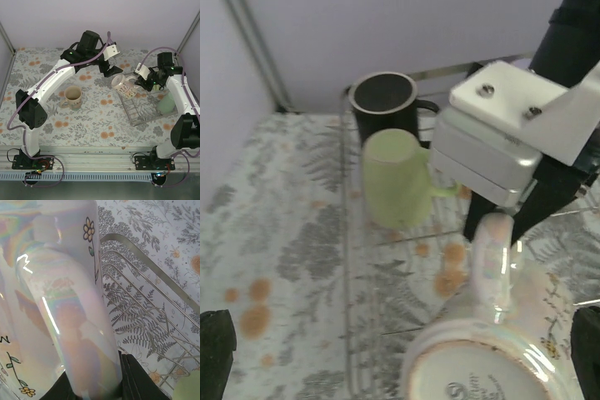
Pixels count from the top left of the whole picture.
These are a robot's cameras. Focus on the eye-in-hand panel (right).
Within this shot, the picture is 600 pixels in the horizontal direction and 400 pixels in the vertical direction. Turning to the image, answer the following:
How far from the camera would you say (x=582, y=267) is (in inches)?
16.44

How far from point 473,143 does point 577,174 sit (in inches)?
1.53

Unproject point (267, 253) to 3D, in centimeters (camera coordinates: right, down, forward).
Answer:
(-18.1, 7.3, 48.7)

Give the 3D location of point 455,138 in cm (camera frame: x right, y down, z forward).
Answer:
(2.1, -2.4, 14.0)

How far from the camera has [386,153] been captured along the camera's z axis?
15.50 inches

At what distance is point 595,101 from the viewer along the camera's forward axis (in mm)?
110

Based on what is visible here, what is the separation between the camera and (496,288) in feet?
0.611

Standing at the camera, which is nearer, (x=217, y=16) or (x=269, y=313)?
(x=269, y=313)

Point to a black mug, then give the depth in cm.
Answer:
(384, 100), 43.4 cm

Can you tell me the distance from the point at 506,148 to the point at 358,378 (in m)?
0.331

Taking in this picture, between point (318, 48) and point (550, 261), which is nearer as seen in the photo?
point (550, 261)

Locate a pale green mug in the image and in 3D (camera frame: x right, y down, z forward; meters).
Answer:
(396, 178), at (-0.004, -0.024, 0.406)

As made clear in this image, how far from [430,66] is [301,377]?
19.47 inches

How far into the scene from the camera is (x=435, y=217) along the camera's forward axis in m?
0.486

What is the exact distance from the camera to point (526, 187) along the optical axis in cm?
13.9

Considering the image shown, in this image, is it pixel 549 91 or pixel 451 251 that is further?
pixel 451 251

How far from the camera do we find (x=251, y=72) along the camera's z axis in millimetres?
634

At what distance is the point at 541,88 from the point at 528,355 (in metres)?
0.117

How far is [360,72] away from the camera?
63.5 cm
